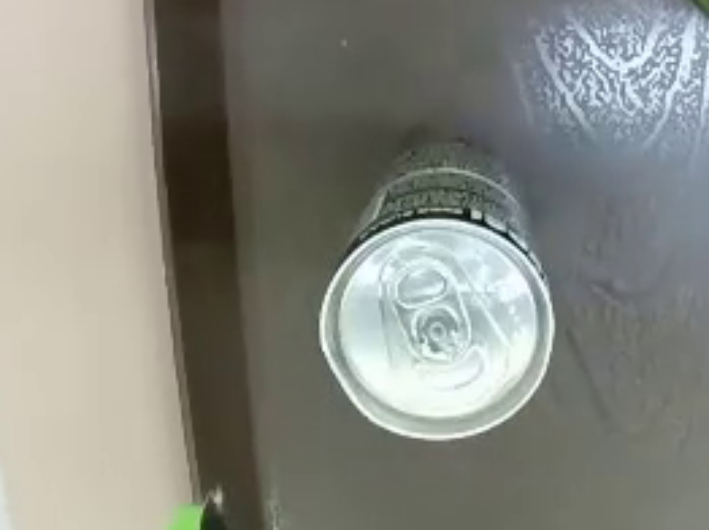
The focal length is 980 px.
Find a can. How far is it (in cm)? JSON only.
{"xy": [439, 328], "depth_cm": 21.6}
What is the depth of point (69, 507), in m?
0.366
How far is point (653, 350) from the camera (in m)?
0.343
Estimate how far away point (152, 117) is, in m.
0.300
